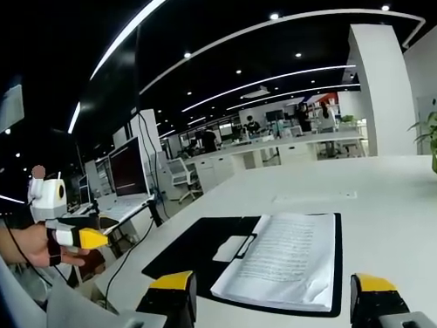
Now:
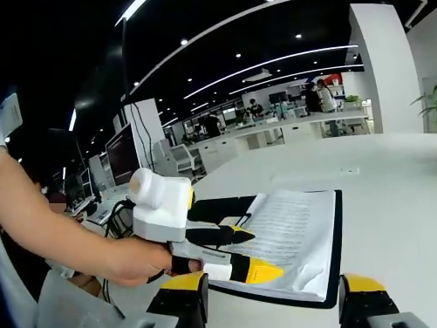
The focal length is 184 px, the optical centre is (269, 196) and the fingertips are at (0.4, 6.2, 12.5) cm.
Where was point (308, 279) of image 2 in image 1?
[317, 292]
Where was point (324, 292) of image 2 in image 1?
[329, 303]
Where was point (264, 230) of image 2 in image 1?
[272, 250]
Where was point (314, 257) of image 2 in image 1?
[320, 274]
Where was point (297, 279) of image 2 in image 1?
[307, 293]
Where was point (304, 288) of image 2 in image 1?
[314, 300]
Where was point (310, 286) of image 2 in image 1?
[319, 298]
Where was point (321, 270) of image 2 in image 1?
[326, 285]
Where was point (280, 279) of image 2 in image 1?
[291, 293]
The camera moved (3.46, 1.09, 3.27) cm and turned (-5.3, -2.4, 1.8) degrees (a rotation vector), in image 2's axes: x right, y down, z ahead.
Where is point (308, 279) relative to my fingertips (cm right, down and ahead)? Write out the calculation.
In image 1: (317, 292)
Lens distortion: too large to triangulate
Depth ≈ 22.9 cm
Right of the camera ≈ 5.4 cm
Down from the camera ≈ 11.3 cm
From the fingertips = (right, down, depth) − fingertips = (5.4, 11.3, 22.9) − (0.4, 6.2, 12.5) = (5.0, 5.1, 10.4) cm
Between the fingers? no
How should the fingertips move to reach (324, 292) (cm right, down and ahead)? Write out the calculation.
In image 1: (329, 303)
Lens distortion: too large to triangulate
Depth ≈ 20.9 cm
Right of the camera ≈ 7.1 cm
Down from the camera ≈ 12.5 cm
From the fingertips = (right, down, depth) − fingertips = (7.1, 12.5, 20.9) − (0.4, 6.2, 12.5) = (6.7, 6.3, 8.4) cm
Between the fingers? no
